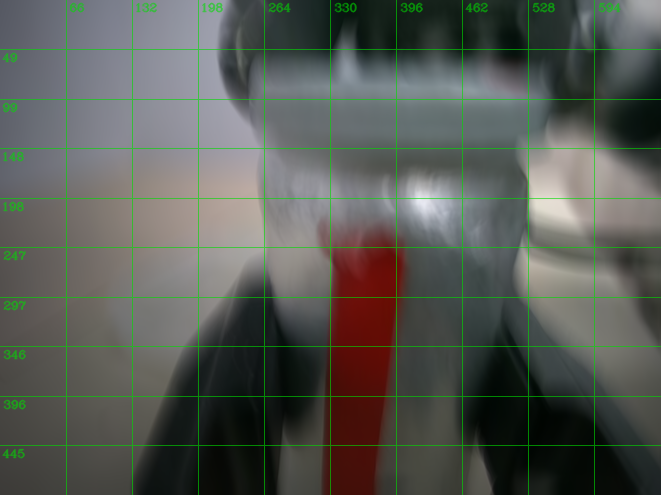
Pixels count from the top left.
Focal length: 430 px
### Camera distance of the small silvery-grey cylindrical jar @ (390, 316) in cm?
Approx. 5.9 centimetres.

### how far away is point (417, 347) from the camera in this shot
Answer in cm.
Approx. 6.2 centimetres.

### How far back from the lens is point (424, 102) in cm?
Approx. 5.3 centimetres.

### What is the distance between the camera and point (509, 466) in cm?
Approx. 6.5 centimetres.

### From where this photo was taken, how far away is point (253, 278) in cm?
Approx. 8.3 centimetres.

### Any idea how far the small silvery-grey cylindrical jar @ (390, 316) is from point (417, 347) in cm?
Approx. 0.7 centimetres.

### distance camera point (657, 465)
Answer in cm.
Approx. 5.4 centimetres.

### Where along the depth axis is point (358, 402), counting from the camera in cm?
Approx. 6.5 centimetres.

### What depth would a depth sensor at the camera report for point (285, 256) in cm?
Approx. 6.5 centimetres.

